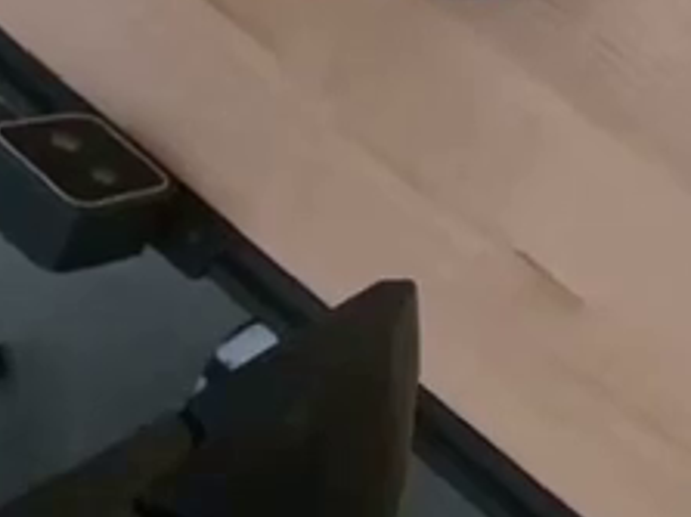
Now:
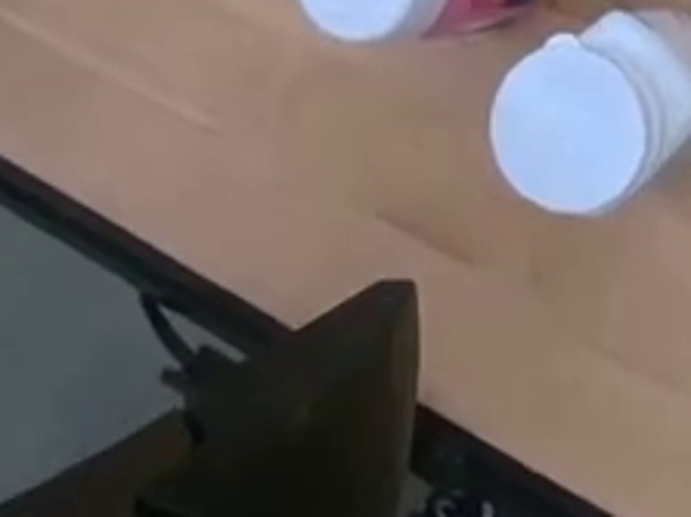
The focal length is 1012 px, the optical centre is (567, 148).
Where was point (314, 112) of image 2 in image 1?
out of view
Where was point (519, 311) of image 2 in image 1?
[306, 103]
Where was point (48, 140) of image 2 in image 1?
out of view
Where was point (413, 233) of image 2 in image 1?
[218, 8]
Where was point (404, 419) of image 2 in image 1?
on the gripper
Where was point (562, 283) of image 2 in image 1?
[356, 81]
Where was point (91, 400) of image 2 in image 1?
out of view
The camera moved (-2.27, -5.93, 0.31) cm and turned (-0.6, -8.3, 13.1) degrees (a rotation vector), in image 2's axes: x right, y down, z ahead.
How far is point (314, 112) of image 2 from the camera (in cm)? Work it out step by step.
Same point in image 1: out of view, so can't triangulate
Depth ≈ 36.2 cm
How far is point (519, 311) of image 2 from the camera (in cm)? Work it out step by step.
Same point in image 1: (306, 103)
Lens distortion: small
Corrected for the turn = (306, 103) rotated by (0.6, 8.3, -13.1) degrees = (452, 136)
Parallax in y = 136 - 311 = -175 px
Pixels from centre = 136 - 148 = -12 px
Depth = (focal length · move down - pixels from centre · move ahead) / parallax = (1012 · (-5.93) - (-12) · 0.31) / (-175) = (-6001.16 - (-3.72)) / (-175) = -5997.44 / (-175) = 34.3 cm
